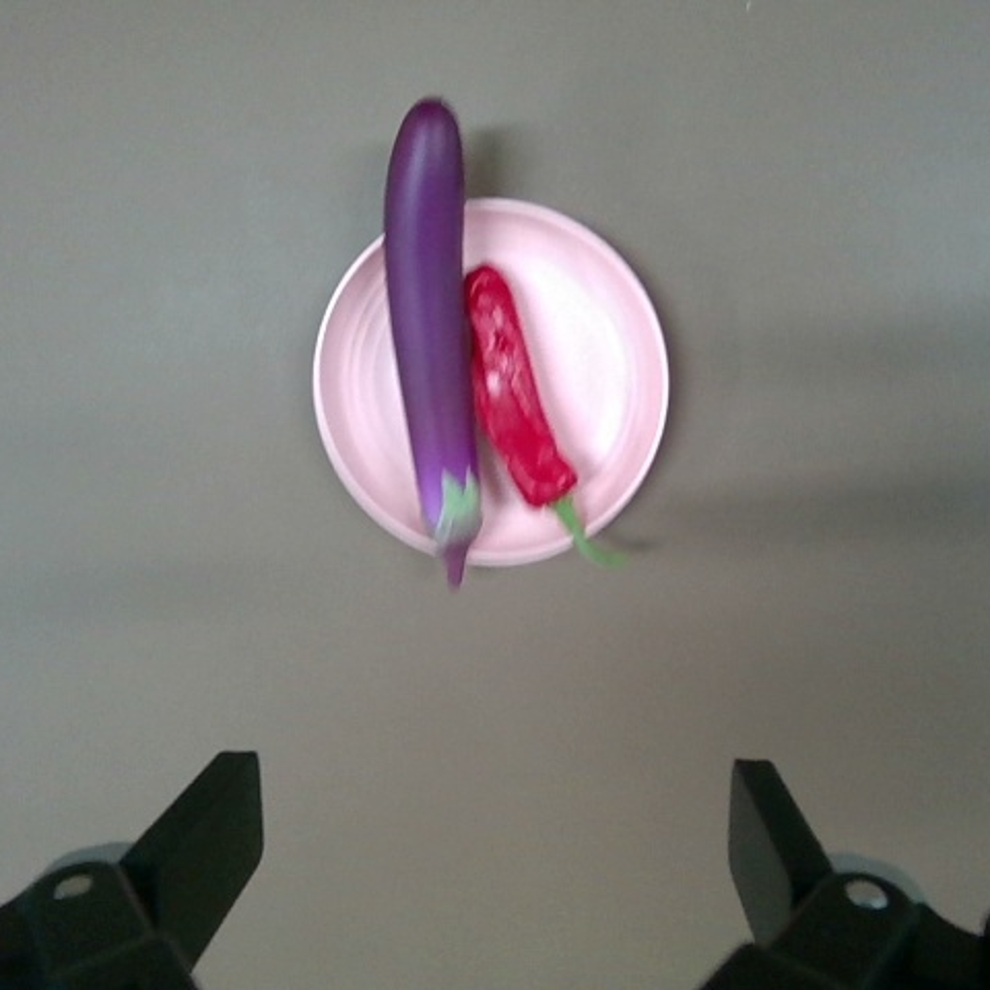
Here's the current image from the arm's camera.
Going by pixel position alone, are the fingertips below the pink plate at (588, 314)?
Yes.
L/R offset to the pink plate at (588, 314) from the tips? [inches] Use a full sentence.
Lining my fingers up with the pink plate at (588, 314) takes a sideways move of 1.3 in to the right.
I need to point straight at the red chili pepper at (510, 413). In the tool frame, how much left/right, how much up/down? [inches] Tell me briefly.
You'd move 0.4 in to the left and 3.4 in up.
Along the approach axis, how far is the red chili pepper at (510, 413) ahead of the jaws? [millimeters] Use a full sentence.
The remaining forward travel before the fingers are even with the red chili pepper at (510, 413) is 272 mm.
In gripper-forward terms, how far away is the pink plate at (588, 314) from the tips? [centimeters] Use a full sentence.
The fingertips would draw level with the pink plate at (588, 314) after a forward move of 29.1 cm.
